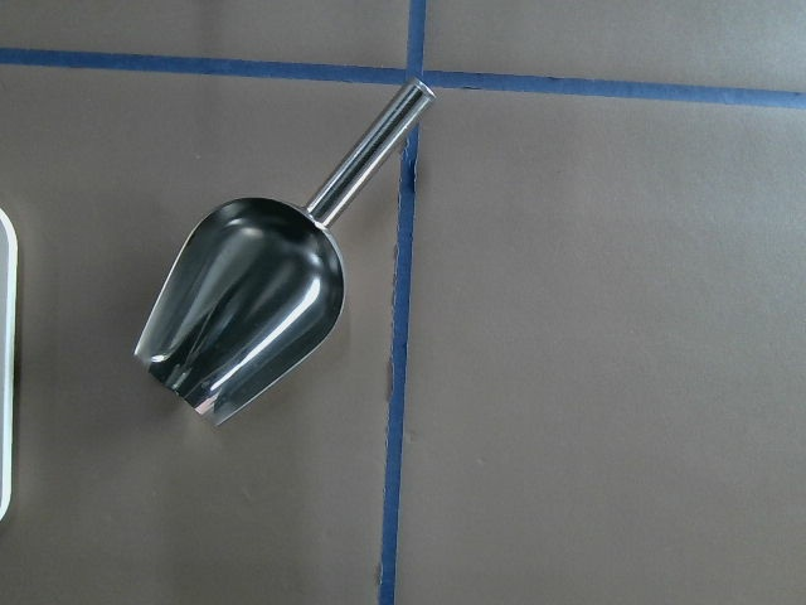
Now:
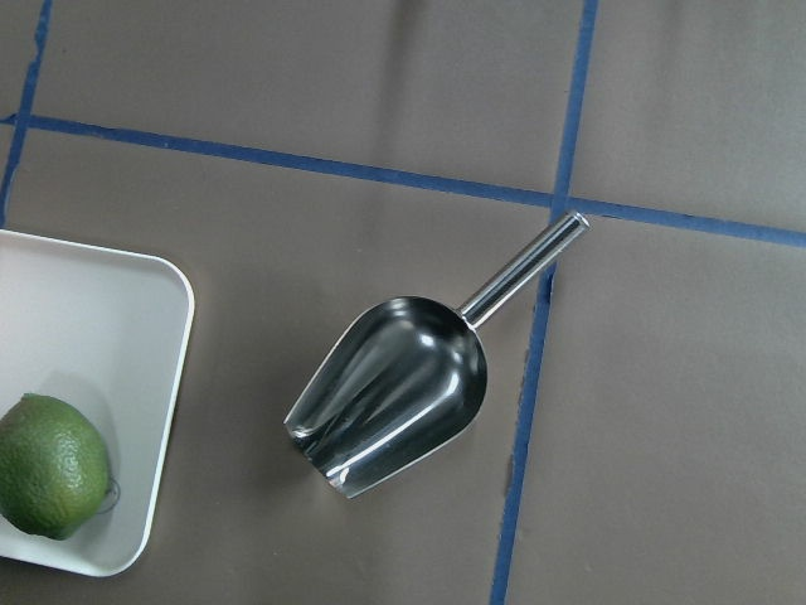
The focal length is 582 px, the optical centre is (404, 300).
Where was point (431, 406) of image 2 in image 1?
[293, 315]
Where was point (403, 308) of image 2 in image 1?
[243, 212]
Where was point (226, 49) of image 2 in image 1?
out of view
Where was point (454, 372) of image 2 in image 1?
[313, 276]
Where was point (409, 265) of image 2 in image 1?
[256, 166]
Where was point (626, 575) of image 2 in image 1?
[519, 462]
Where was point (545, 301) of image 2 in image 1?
[410, 190]
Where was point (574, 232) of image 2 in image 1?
[419, 104]
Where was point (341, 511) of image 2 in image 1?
[217, 439]
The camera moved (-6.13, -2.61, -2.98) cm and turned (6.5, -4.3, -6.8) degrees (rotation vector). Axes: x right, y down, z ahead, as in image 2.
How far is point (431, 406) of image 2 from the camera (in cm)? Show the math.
In image 1: (293, 315)
Lens distortion: small
Corrected for the turn = (293, 315) rotated by (-6.5, 4.3, 6.8) degrees = (332, 370)
Disparity in x = 332 − 431 = -99 px
Pixels from centre = 332 − 404 = -72 px
Depth = (focal length × move right − pixels from centre × move ahead) ÷ disparity = (582 × (-6.13) − (-72) × (-2.98)) ÷ (-99) = (-3567.66 − 214.56) ÷ (-99) = -3782.22 ÷ (-99) = 38.2 cm
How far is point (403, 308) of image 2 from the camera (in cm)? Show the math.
In image 1: (243, 212)
Lens distortion: small
Corrected for the turn = (243, 212) rotated by (-6.5, 4.3, 6.8) degrees = (298, 264)
Disparity in x = 298 − 403 = -105 px
Pixels from centre = 298 − 404 = -106 px
Depth = (focal length × move right − pixels from centre × move ahead) ÷ disparity = (582 × (-6.13) − (-106) × (-2.98)) ÷ (-105) = (-3567.66 − 315.88) ÷ (-105) = -3883.54 ÷ (-105) = 37.0 cm
